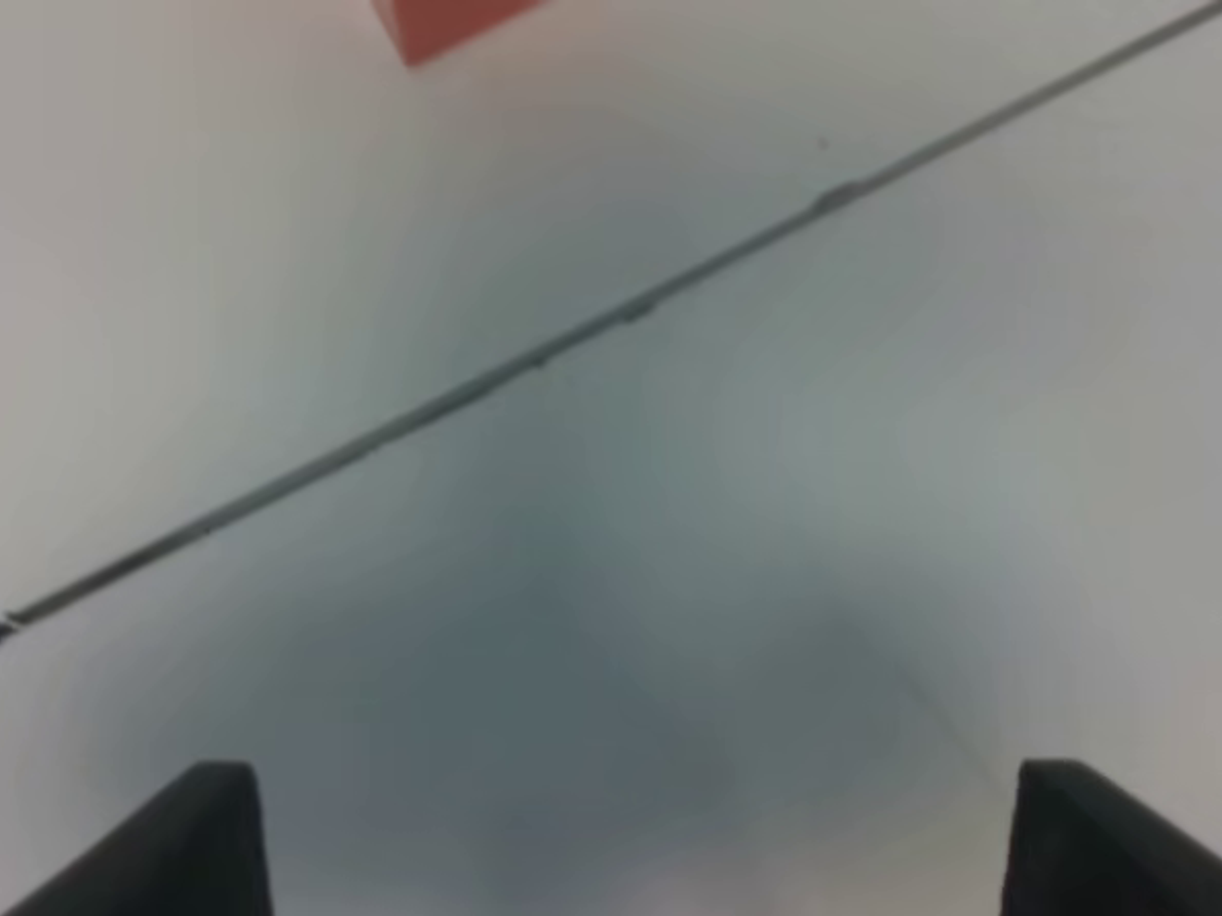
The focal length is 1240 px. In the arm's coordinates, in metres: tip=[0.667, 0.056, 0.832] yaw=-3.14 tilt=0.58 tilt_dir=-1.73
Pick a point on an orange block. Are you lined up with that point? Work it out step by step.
Orange block: at (428, 35)
Where the gripper would land: (594, 772)
Gap right in the picture ≈ -0.025 m
Gap up in the picture ≈ 0.110 m
Picture right, in the arm's axes = (cos(yaw), sin(yaw)) = (cos(-3.14), sin(-3.14)) = (-1.000, -0.002)
Picture up, in the arm's axes = (-sin(yaw), cos(yaw)) = (0.002, -1.000)
Move = gap right × picture right + gap up × picture up = -0.025 × (-1.000, -0.002) + 0.110 × (0.002, -1.000) = (0.025, -0.110) m
Target = tip + move = (0.667, 0.056) + (0.025, -0.110) = (0.692, -0.054) m
Distance to move = √(0.025² + (-0.110)²) = 0.113 m
Lined up (within 0.02 m)? 0.113 ≥ 0.02, so no
